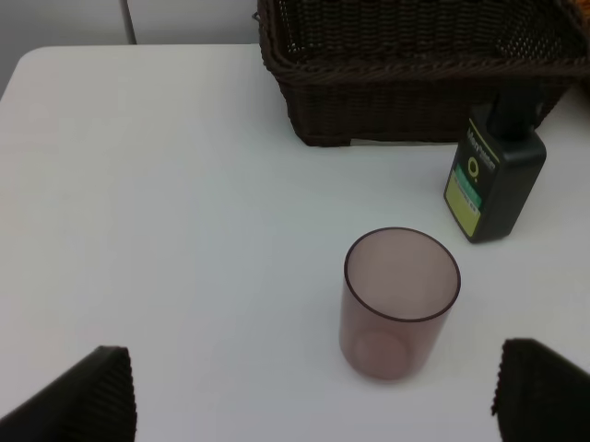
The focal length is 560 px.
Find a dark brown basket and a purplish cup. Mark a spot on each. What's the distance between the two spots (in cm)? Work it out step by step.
Dark brown basket: at (415, 75), depth ≈ 45.5 cm
Purplish cup: at (401, 305), depth ≈ 39.6 cm
Difference across the image ≈ 18.0 cm
Depth difference = 45.5 − 39.6 = 5.9 cm
Straight-line distance = √(difference across the image² + depth difference²) = √(18.0² + 5.9²) = 18.9 cm
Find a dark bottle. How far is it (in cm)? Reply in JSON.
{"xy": [493, 180], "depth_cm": 40.5}
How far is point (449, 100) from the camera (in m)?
0.488
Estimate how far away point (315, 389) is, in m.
0.376
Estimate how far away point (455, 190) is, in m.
0.469
